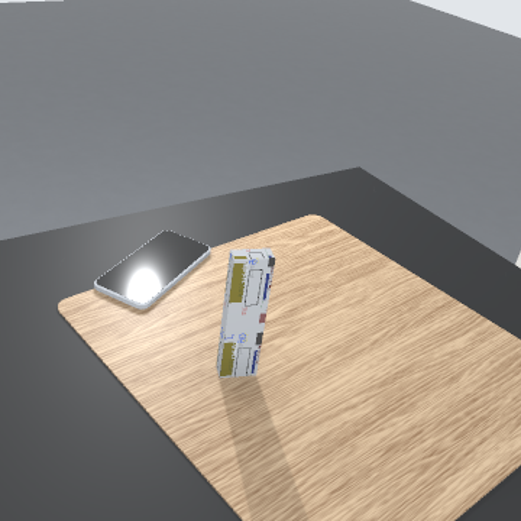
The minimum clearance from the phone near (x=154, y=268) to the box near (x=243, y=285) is 11.4 centimetres.
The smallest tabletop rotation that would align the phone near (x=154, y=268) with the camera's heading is 22 deg.
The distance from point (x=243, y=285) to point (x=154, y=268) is 21.4 centimetres.
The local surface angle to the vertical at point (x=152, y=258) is 90 deg.
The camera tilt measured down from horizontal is 33 deg.
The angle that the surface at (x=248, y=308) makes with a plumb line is 0 deg.
